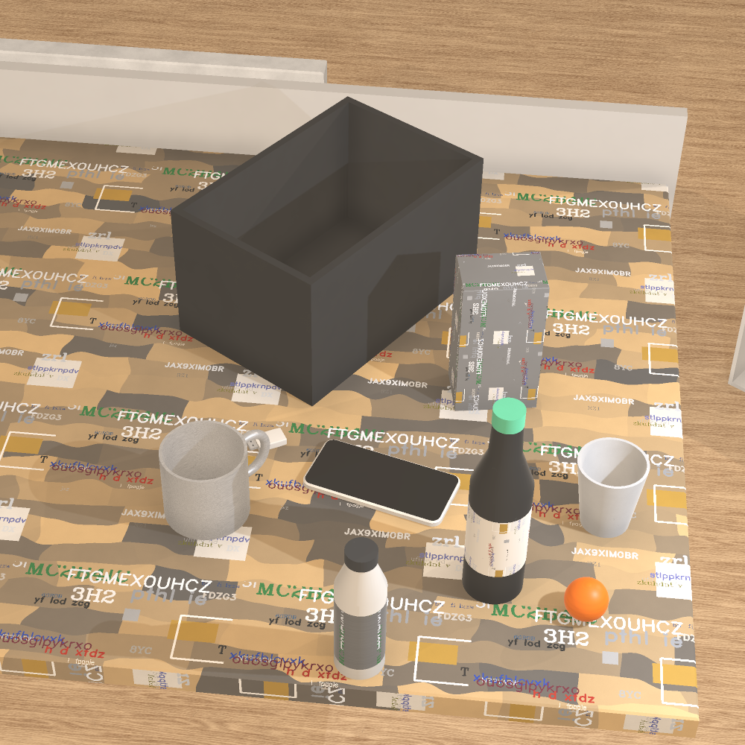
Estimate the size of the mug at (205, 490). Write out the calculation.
True size: about 11.9 cm
Opposite edges: (196, 538), (219, 421)
Size in pixels = sqrt((219 - 196)^2 + (538 - 421)^2) = 119 px
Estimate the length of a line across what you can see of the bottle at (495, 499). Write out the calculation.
True size: about 5.9 cm
Opposite edges: (468, 497), (532, 504)
Size in pixels = sqrt((532 - 468)^2 + (504 - 497)^2) = 64 px
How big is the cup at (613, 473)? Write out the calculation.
True size: about 10.0 cm
Opposite edges: (613, 437), (613, 536)
Size in pixels = 536 - 437 = 99 px
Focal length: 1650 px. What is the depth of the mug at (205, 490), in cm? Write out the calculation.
Depth = focal length * true size / size in pixels = 1650 * 11.9 / 119 = 165.0 cm
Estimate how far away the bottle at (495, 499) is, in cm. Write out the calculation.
Depth = focal length * true size / size in pixels = 1650 * 5.9 / 64 = 152.1 cm
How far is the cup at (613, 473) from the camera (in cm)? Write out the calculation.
Depth = focal length * true size / size in pixels = 1650 * 10.0 / 99 = 166.7 cm
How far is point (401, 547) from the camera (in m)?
1.648
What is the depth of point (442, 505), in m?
1.681
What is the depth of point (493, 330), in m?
1.725
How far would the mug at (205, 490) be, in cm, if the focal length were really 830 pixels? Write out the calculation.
Depth = focal length * true size / size in pixels = 830 * 11.9 / 119 = 83.0 cm
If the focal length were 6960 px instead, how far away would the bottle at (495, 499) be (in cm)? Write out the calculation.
Depth = focal length * true size / size in pixels = 6960 * 5.9 / 64 = 641.6 cm
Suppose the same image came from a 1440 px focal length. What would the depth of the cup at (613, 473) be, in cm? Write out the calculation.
Depth = focal length * true size / size in pixels = 1440 * 10.0 / 99 = 145.5 cm
